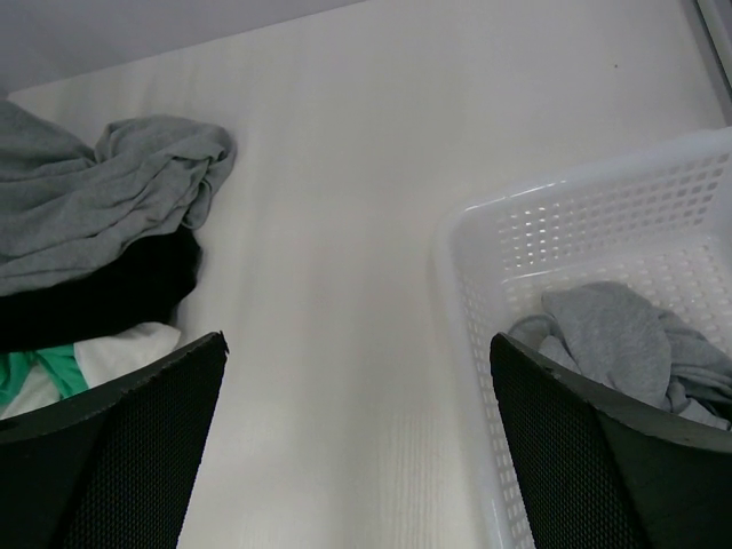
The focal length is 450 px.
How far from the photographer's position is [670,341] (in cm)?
31.7

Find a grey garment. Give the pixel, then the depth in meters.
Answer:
[606,331], 0.312 meters

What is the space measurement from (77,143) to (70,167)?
4.9cm

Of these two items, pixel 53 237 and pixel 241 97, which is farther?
pixel 241 97

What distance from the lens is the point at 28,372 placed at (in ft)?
1.57

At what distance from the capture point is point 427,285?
444mm

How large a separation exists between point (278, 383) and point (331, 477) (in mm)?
106

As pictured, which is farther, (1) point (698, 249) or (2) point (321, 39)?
(2) point (321, 39)

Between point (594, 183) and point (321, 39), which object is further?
point (321, 39)

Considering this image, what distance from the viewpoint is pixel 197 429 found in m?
0.12

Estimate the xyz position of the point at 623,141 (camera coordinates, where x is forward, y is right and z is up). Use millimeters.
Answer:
(433, 252, 134)

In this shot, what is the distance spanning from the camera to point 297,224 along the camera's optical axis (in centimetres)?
51.4

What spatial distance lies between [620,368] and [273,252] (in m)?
0.36

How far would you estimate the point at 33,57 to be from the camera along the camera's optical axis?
2.362ft

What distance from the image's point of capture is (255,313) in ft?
1.62

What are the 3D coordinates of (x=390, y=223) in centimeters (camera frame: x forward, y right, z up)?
(47.9, 2.6, 5.8)

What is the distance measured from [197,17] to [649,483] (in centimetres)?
75.4

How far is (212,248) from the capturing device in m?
0.54

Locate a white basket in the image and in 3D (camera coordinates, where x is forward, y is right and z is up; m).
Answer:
(548, 201), at (0.340, 0.139, 0.058)
